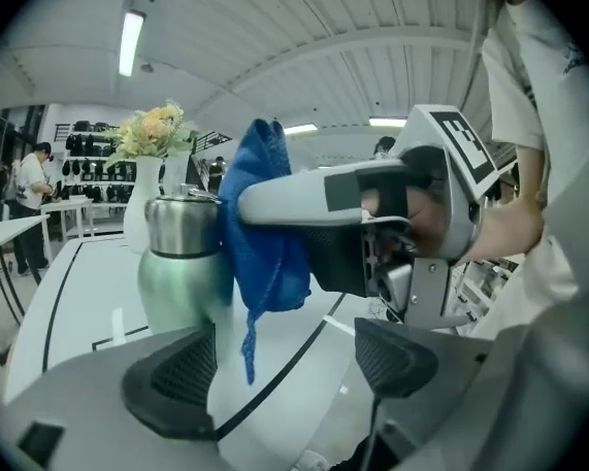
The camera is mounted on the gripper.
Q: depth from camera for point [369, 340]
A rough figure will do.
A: 5 cm from the camera.
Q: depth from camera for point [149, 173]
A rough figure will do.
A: 23 cm from the camera.
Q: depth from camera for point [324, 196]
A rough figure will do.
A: 10 cm from the camera.
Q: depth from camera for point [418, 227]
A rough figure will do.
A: 11 cm from the camera.
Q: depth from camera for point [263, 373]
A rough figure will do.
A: 11 cm from the camera.
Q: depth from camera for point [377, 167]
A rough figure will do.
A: 9 cm from the camera.
